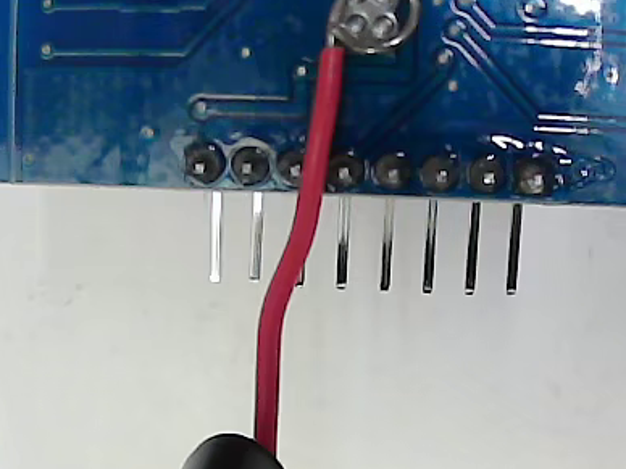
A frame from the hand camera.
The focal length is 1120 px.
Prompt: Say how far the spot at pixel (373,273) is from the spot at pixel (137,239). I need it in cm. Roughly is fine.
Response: 5

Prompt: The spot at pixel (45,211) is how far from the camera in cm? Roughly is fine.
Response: 21

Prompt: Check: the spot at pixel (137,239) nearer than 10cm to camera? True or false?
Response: False.

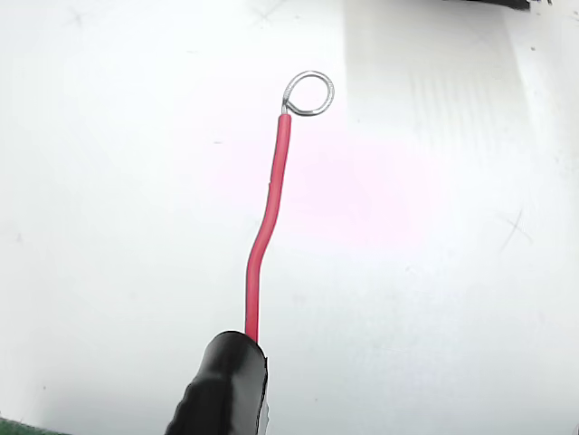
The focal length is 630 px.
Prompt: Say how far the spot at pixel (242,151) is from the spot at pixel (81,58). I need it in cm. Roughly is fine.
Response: 11

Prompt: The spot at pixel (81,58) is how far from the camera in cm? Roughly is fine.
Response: 29

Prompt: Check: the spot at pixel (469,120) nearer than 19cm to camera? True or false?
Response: False.

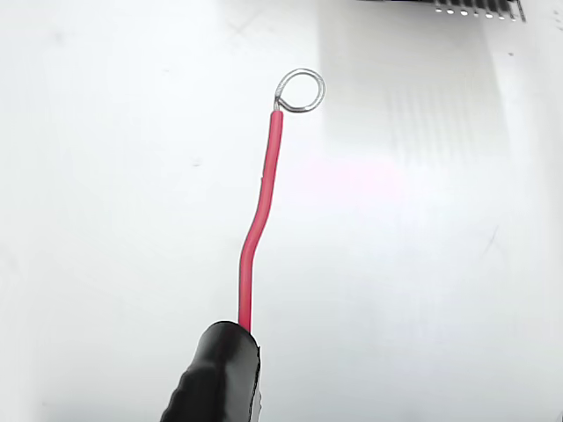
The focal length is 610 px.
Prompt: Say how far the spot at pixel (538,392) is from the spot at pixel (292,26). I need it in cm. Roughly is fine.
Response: 21

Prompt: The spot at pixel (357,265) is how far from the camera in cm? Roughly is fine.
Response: 25

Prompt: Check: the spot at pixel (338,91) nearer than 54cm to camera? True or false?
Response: True.

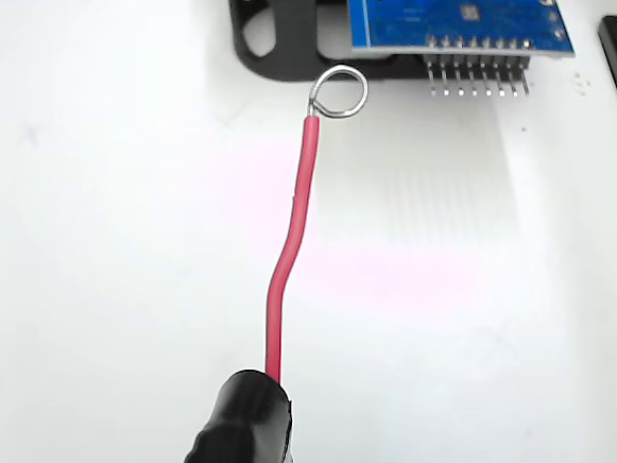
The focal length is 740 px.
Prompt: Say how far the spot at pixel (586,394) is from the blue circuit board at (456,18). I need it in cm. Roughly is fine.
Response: 16

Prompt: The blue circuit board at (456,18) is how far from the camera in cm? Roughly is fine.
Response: 27

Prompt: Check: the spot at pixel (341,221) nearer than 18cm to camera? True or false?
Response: False.

